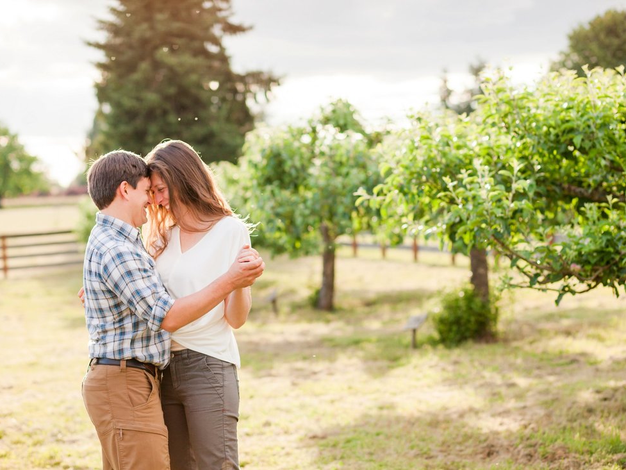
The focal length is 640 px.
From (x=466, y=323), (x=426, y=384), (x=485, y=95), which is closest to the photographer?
(x=485, y=95)

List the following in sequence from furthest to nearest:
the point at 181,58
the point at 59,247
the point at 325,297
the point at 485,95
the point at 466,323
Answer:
1. the point at 59,247
2. the point at 181,58
3. the point at 325,297
4. the point at 466,323
5. the point at 485,95

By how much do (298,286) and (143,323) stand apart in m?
13.4

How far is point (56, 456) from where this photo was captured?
16.9 feet

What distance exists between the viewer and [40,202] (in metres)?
62.8

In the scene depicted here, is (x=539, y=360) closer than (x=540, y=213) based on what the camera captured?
No

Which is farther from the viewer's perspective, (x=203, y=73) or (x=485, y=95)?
(x=203, y=73)

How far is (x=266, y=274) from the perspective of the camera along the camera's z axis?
1849 cm

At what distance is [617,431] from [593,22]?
1376 centimetres

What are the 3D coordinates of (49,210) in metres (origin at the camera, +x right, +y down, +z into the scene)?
(-21.59, -2.00, 52.16)

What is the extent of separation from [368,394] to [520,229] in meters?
3.05

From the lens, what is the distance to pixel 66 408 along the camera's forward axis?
21.4 feet

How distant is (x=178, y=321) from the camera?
8.18 ft

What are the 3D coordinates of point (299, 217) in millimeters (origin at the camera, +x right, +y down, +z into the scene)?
(-200, -267, 9499)

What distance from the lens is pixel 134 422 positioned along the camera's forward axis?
8.51ft

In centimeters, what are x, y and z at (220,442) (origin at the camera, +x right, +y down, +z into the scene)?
(-40, 89, 273)

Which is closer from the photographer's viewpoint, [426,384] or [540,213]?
[540,213]

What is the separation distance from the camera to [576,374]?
6.82 metres

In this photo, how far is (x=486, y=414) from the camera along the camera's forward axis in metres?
5.77

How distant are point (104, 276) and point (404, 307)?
411 inches

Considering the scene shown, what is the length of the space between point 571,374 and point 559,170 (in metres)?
2.90

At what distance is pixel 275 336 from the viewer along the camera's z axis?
10.8m

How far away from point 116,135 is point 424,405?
2094 cm
